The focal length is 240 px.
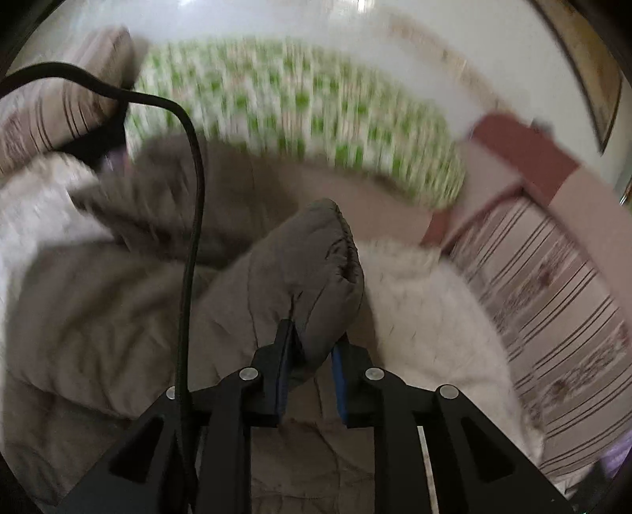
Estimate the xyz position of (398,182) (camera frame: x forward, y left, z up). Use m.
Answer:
(0.462, -0.173, 0.170)

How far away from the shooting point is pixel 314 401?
0.203 metres

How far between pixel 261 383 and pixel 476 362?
47.3cm

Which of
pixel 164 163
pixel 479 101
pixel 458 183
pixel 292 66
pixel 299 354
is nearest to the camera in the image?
pixel 299 354

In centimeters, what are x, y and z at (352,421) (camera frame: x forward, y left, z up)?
(6.4, -1.2, -4.9)

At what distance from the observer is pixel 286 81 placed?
28.0 centimetres

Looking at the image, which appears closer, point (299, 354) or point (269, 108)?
point (299, 354)

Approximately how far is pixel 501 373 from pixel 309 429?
0.447 metres

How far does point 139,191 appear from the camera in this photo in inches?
8.04

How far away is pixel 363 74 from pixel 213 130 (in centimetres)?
25.8

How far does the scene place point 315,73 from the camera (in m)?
0.284

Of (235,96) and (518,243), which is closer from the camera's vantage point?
(235,96)

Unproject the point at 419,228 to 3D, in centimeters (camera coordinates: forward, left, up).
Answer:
(54.6, -25.3, 8.7)

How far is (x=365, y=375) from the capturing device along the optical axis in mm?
75

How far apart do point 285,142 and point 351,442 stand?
385 millimetres

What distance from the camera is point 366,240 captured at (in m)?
0.515

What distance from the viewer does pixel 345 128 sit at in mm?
314

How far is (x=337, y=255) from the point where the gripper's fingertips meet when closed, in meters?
0.043

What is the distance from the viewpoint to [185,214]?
22.9 cm

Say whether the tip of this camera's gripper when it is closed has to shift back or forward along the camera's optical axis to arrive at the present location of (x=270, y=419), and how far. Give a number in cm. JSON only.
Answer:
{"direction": "back", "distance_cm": 6.9}

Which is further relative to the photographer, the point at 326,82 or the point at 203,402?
the point at 326,82

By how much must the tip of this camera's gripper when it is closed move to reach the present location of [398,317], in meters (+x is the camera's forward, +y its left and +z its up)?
(0.253, -0.140, -0.054)

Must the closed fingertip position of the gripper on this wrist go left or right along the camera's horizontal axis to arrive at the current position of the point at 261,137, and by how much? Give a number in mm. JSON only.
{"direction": "left", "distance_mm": 76}

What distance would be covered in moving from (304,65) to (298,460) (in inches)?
19.49

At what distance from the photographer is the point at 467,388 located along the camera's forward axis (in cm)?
32.1

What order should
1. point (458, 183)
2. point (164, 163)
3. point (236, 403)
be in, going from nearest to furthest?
point (236, 403), point (164, 163), point (458, 183)

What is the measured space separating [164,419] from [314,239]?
0.334ft
